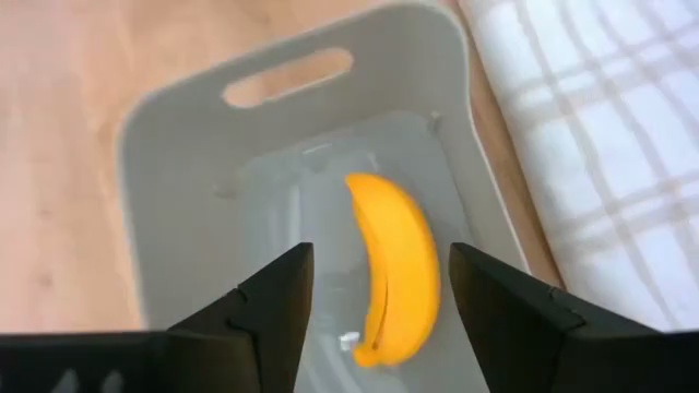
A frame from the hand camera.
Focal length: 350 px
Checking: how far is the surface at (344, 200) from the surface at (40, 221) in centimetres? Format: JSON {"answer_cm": 20.6}
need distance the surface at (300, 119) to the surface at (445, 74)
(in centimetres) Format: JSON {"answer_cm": 7.6}
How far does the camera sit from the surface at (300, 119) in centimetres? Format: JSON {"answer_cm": 18.3}
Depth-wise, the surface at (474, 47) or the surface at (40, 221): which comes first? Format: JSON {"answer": "surface at (474, 47)"}
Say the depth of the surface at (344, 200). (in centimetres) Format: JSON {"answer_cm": 19.8}
